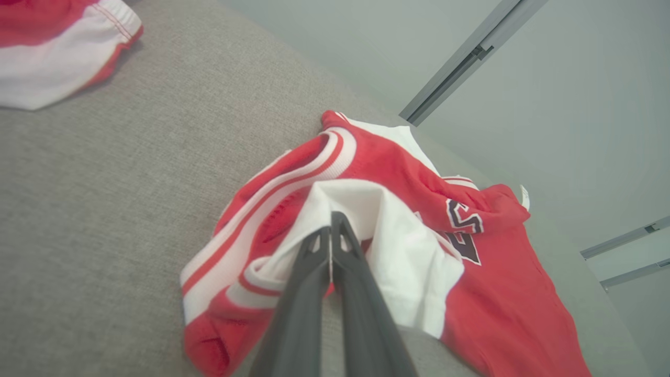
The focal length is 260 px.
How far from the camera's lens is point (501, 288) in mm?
230

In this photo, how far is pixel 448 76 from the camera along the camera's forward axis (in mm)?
608

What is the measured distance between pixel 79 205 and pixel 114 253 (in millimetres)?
26

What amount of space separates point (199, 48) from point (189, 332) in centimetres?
20.6

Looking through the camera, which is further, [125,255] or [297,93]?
[297,93]

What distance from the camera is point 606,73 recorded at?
0.553m

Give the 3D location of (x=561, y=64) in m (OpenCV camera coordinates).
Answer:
(0.507, -0.262, 0.556)

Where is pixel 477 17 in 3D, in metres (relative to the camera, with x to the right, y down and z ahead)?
(0.288, -0.330, 0.510)

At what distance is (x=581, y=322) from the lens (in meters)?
0.322

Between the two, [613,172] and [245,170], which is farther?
[613,172]

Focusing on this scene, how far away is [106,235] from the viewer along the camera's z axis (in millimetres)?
105

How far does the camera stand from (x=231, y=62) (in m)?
0.220

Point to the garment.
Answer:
(513,293)

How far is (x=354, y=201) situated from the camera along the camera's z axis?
0.360ft

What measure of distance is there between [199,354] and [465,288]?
0.183m

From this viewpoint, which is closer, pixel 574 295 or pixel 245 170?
pixel 245 170

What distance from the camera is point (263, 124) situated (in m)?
0.191

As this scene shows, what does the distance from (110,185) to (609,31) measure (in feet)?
2.728
